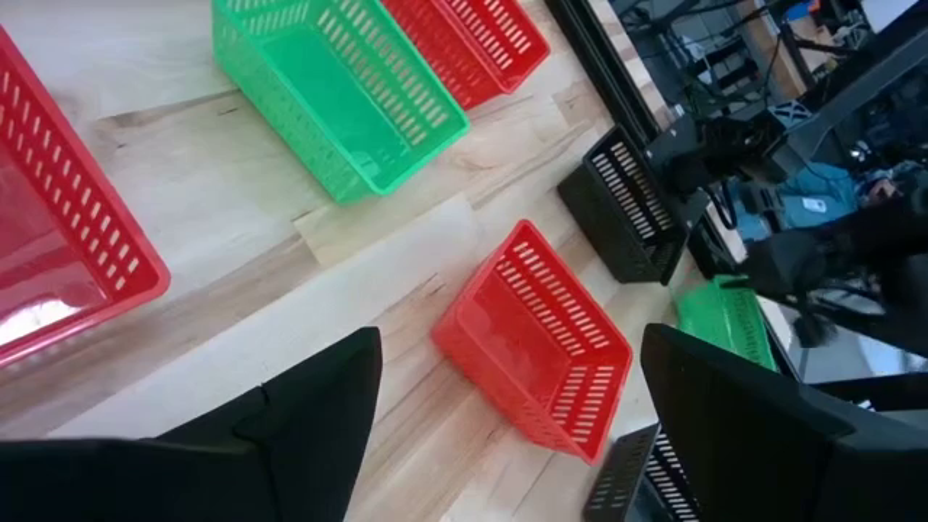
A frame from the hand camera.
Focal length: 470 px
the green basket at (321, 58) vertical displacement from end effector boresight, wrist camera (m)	up 0.08
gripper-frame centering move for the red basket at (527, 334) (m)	right 0.04, down 0.14
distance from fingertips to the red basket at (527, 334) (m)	0.30
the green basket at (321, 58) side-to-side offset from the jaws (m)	left 0.12
